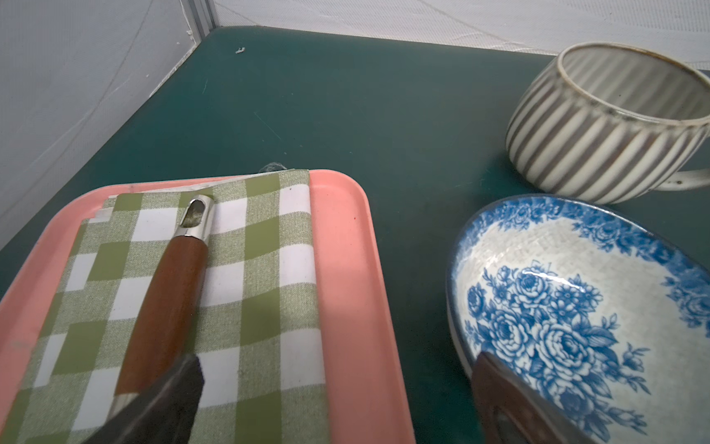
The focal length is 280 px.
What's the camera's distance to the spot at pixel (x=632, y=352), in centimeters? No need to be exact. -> 15 centimeters.
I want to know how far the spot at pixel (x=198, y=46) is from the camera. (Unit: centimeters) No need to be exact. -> 36 centimeters.
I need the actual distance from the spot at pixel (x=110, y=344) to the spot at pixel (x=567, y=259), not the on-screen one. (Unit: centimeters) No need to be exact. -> 25 centimeters.
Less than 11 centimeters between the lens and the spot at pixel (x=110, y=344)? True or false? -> False.
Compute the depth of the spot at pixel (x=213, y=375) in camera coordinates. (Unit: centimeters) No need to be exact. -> 14 centimeters.
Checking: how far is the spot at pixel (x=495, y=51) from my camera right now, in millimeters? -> 370 millimeters.
